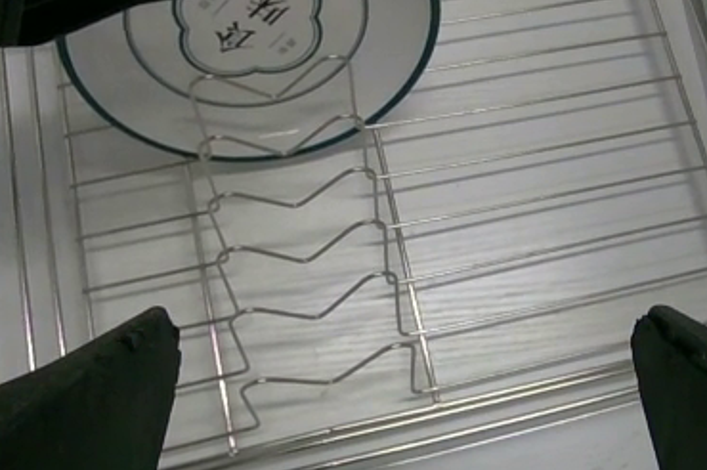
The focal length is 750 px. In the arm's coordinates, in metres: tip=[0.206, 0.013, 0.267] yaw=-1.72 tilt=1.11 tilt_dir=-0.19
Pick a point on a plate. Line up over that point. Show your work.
Plate: pixel (312, 21)
Spot straight below the gripper: (366, 380)
Gap right in the image: about -0.031 m
Gap up in the image: about 0.170 m
Image right, in the arm's axes = (cos(yaw), sin(yaw)) = (cos(-1.72), sin(-1.72)) = (-0.149, -0.989)
Image up, in the arm's axes = (-sin(yaw), cos(yaw)) = (0.989, -0.149)
Move = gap right * image right + gap up * image up = -0.031 * (-0.149, -0.989) + 0.170 * (0.989, -0.149) = (0.173, 0.005) m
New position = tip + move = (0.206, 0.013) + (0.173, 0.005) = (0.379, 0.018) m
Distance to move = sqrt(0.173^2 + 0.005^2) = 0.173 m
Lined up before moving (within 0.02 m)? 0.173 >= 0.02, so no
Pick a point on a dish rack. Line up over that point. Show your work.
Dish rack: pixel (423, 289)
Spot straight below the gripper: (366, 380)
Gap right in the image: about 0.033 m
Gap up in the image: about 0.051 m
Image right, in the arm's axes = (cos(yaw), sin(yaw)) = (cos(-1.72), sin(-1.72)) = (-0.149, -0.989)
Image up, in the arm's axes = (-sin(yaw), cos(yaw)) = (0.989, -0.149)
Move = gap right * image right + gap up * image up = 0.033 * (-0.149, -0.989) + 0.051 * (0.989, -0.149) = (0.046, -0.040) m
New position = tip + move = (0.206, 0.013) + (0.046, -0.040) = (0.252, -0.027) m
Distance to move = sqrt(0.046^2 + (-0.040)^2) = 0.061 m
Lined up before moving (within 0.02 m)? 0.061 >= 0.02, so no
